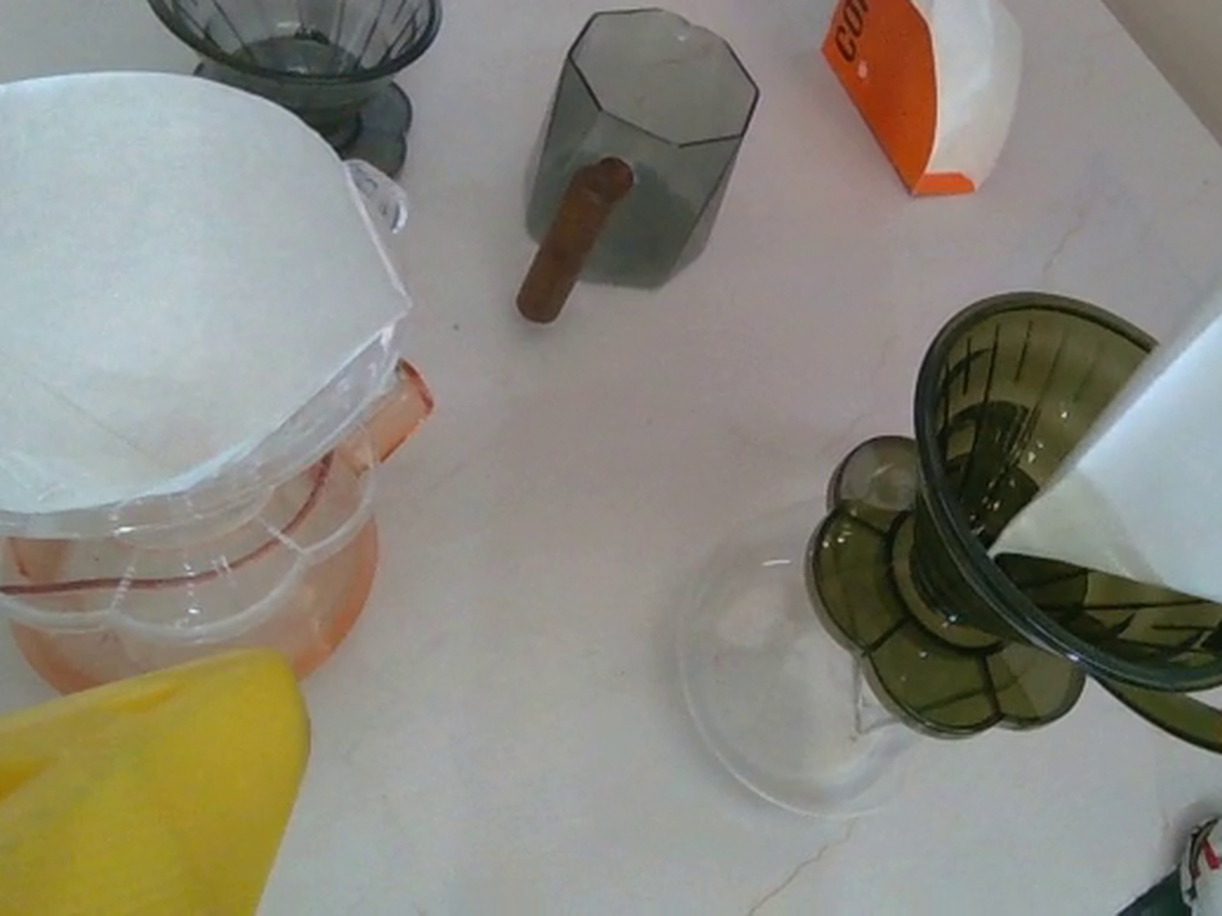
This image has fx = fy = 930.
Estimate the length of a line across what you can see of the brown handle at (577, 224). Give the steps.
Physical size ~ 7.9 cm
Edges: (525, 317), (616, 157)
Size in the image = sqrt((616 - 525)**2 + (317 - 157)**2) = 184 px
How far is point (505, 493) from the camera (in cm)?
36.4
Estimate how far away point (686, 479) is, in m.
0.397
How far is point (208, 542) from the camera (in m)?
0.228
